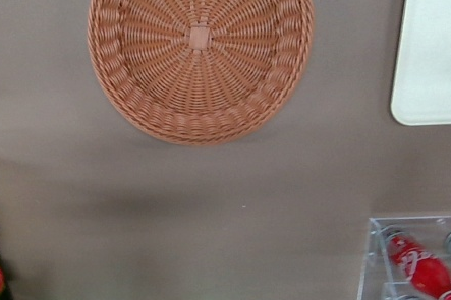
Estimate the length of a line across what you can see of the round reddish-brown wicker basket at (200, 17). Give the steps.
Physical size ≈ 28.9 cm
Opposite edges: (88, 39), (311, 39)
Apparent size = 311 - 88 = 223 px
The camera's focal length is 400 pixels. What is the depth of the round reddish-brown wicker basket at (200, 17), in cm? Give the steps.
Depth = focal length × physical size / apparent size = 400 × 28.9 / 223 = 51.8 cm
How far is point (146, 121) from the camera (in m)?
0.56
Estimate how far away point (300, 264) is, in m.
0.68
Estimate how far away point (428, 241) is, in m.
0.65
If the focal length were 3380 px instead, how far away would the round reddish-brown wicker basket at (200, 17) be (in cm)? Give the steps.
Depth = focal length × physical size / apparent size = 3380 × 28.9 / 223 = 438.0 cm
